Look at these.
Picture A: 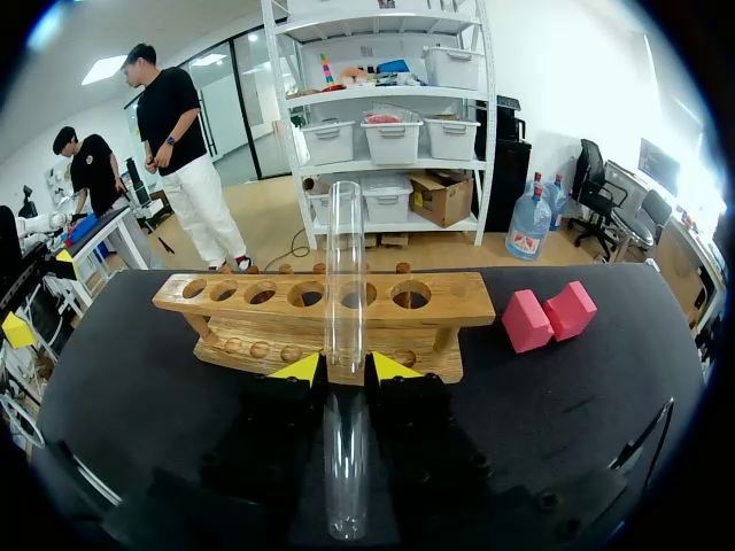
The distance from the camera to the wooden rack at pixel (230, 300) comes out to 0.140m.
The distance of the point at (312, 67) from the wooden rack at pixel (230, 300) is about 1.780m.
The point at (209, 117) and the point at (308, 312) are 4.181m apart.
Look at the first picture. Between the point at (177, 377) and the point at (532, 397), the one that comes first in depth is the point at (532, 397).
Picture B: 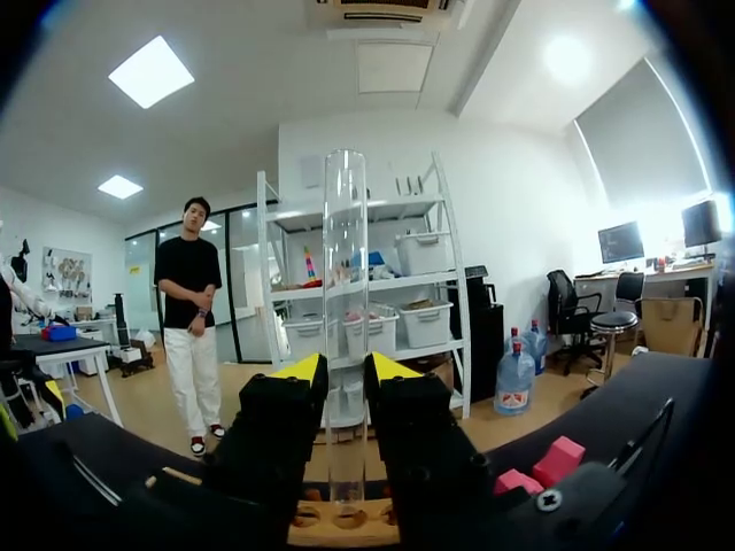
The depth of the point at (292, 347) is 1.301m.
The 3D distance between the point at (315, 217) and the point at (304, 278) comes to 0.488m.
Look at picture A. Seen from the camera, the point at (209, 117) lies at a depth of 2.774m.
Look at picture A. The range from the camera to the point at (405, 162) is 1.148m.
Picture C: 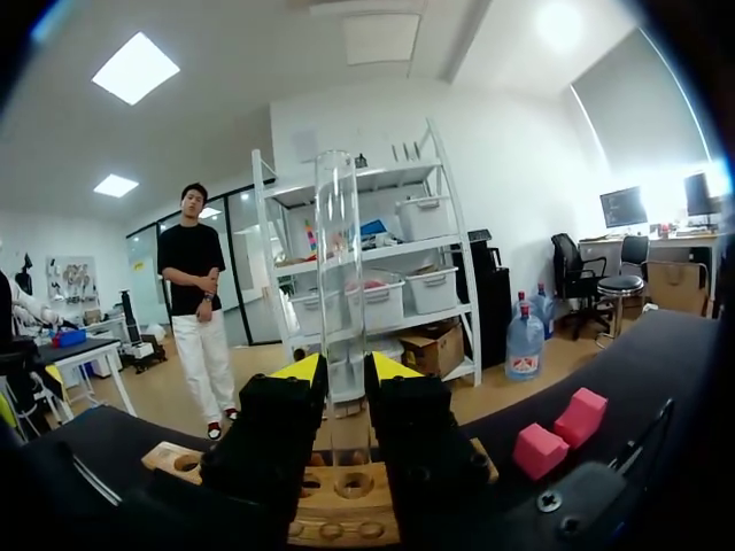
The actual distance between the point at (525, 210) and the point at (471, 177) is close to 0.585m.
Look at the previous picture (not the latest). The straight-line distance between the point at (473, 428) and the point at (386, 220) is 1.608m.
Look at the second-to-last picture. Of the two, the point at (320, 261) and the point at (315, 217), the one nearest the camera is the point at (315, 217).
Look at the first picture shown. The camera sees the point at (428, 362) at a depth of 0.166m.
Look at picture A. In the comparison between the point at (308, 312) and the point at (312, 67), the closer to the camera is the point at (308, 312).
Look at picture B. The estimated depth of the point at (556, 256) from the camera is 1.702m.
